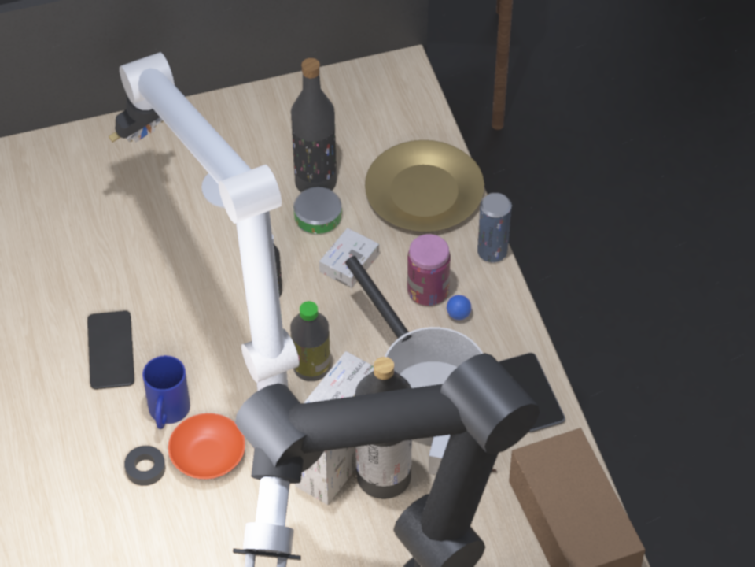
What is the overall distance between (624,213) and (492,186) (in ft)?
1.019

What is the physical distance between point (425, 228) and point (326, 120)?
0.262 m

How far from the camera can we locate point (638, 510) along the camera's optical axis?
392.8 cm

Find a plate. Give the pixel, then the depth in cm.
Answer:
(424, 185), 344.6 cm

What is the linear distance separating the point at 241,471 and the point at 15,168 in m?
0.773

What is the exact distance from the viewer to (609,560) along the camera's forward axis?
288.4cm

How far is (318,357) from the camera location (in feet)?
10.314

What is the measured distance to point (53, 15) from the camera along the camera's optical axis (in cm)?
332.8

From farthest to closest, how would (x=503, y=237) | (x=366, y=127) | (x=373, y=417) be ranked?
(x=366, y=127), (x=503, y=237), (x=373, y=417)

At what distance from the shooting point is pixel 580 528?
2.918m

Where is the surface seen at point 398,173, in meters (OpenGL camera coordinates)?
(0.038, 0.198, -3.463)

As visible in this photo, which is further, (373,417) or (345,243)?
(345,243)

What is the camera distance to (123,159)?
3491mm

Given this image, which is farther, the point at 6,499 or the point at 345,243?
the point at 345,243

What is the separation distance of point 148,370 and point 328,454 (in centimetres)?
36.0

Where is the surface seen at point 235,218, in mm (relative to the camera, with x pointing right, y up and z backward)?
(-199, 91, -2695)

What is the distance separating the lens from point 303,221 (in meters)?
3.364

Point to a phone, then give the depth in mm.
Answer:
(110, 350), 3226 mm

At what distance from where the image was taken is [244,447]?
3.082 meters
